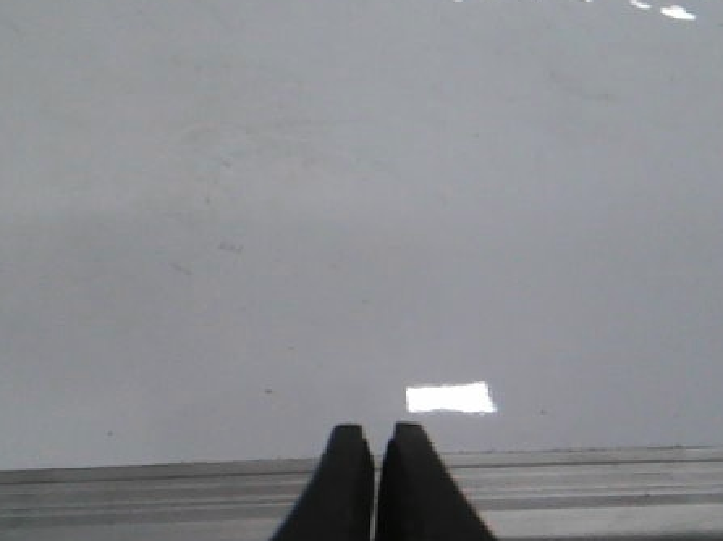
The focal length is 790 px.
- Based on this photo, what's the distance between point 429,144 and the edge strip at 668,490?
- 10.4 centimetres
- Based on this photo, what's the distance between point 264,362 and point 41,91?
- 9.4 centimetres
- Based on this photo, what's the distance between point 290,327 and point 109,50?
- 9.0 centimetres
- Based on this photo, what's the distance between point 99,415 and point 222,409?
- 2.8 centimetres
